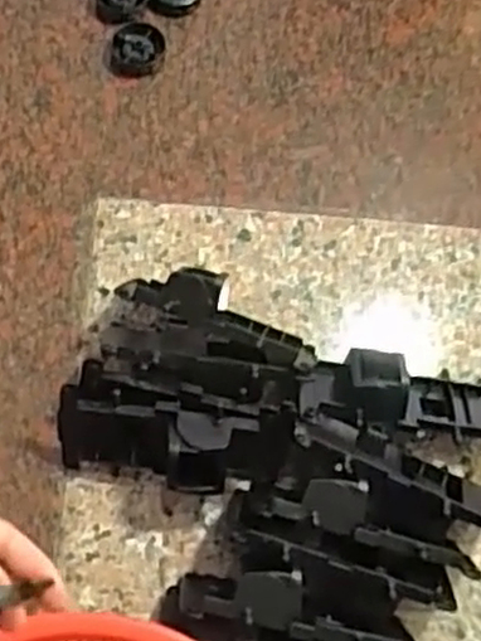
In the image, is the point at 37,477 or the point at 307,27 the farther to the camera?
the point at 307,27

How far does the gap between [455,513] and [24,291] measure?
0.347 meters

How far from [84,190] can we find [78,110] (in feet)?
0.263

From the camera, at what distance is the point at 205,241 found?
711mm

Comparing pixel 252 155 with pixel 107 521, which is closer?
pixel 107 521

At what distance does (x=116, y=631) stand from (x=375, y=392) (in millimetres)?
261

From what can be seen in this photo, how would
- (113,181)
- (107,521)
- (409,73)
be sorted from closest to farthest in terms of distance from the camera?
(107,521) < (113,181) < (409,73)

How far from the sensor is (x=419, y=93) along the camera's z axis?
79.2cm

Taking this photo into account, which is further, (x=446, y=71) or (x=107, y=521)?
(x=446, y=71)

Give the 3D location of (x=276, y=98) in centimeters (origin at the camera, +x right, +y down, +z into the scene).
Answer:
(3.1, -19.3, 77.1)

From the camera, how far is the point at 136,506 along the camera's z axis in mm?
623

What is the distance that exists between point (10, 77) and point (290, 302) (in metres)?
0.313

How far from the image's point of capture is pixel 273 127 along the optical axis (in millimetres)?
759

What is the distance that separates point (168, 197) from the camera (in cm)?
72.6

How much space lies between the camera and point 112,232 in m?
0.698

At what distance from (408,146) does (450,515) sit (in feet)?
1.067

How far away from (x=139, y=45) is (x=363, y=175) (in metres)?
0.223

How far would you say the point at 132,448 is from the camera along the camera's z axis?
0.613 meters

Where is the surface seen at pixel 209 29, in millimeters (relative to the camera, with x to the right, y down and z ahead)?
(-28, -263, 794)

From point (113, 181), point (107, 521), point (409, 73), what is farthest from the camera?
point (409, 73)

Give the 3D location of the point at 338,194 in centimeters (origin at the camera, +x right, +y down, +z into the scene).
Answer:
(8.0, -10.5, 74.6)

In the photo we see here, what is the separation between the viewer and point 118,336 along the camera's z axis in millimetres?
658

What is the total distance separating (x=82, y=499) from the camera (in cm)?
62.0
